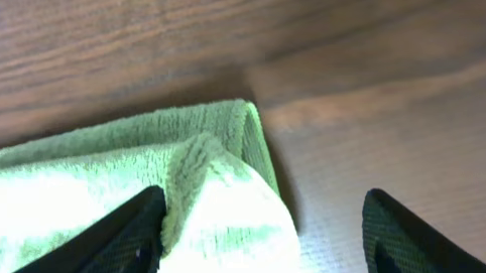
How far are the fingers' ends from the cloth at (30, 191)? 0.161 meters
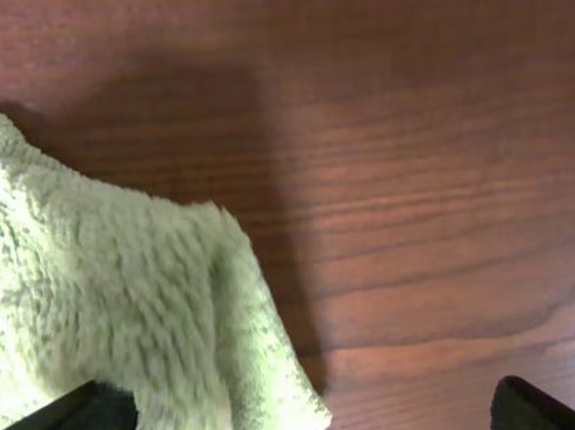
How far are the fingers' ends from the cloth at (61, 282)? 0.080 meters
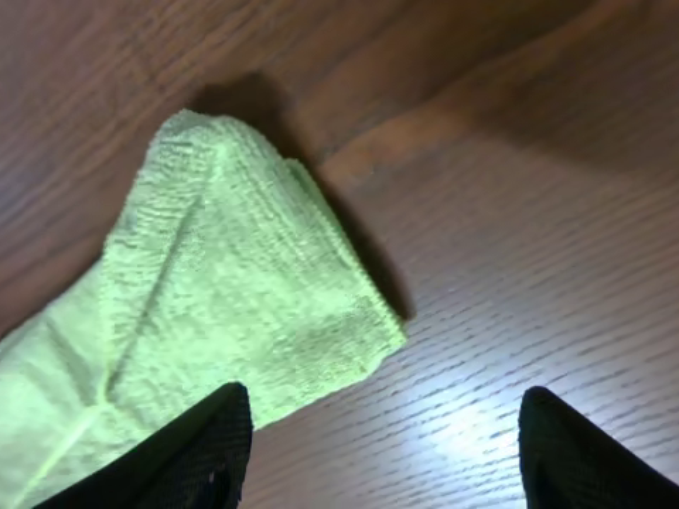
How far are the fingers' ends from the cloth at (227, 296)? 0.112 meters
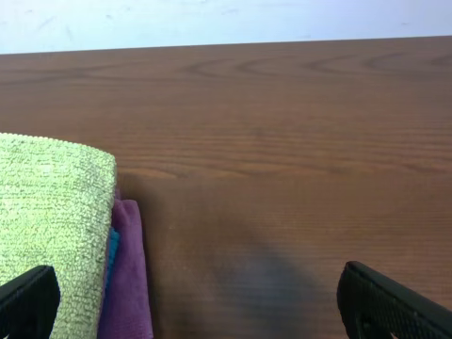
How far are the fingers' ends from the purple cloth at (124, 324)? 0.131 meters
